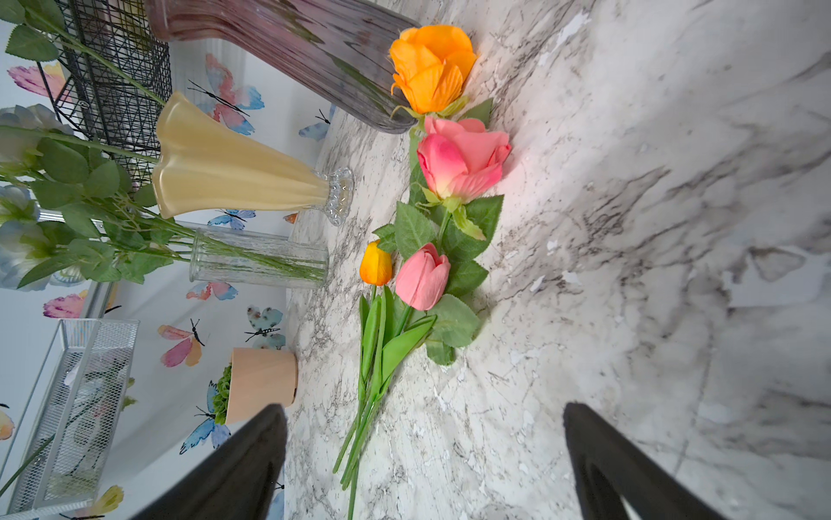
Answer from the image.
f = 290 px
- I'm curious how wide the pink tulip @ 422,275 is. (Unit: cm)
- My estimate is 4 centimetres.
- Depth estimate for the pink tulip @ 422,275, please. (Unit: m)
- It's 0.21 metres away.
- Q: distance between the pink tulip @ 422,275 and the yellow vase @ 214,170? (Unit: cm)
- Looks like 30 centimetres.
